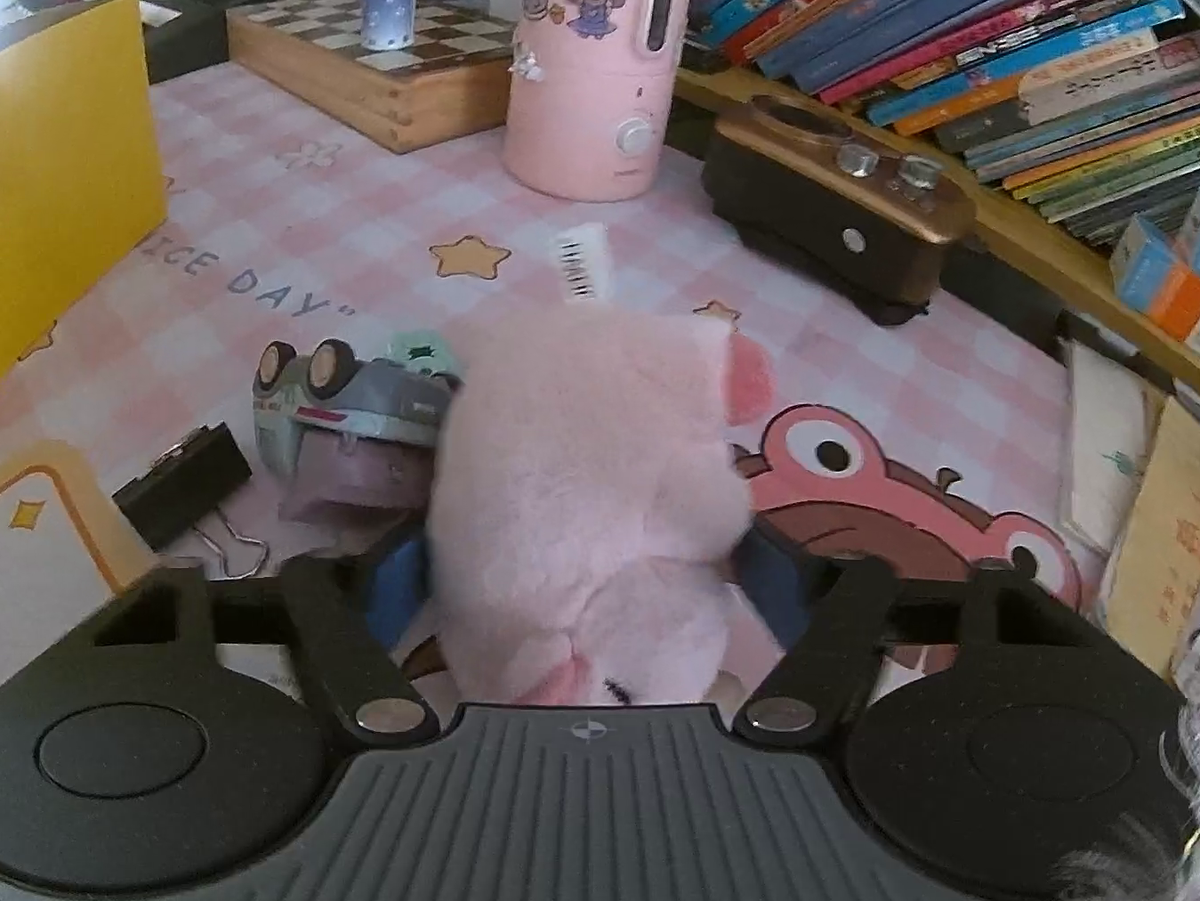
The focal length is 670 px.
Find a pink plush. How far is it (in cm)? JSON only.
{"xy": [591, 505], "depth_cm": 12.2}
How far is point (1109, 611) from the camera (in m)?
0.171
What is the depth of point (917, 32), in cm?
34.3
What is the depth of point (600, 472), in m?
0.124
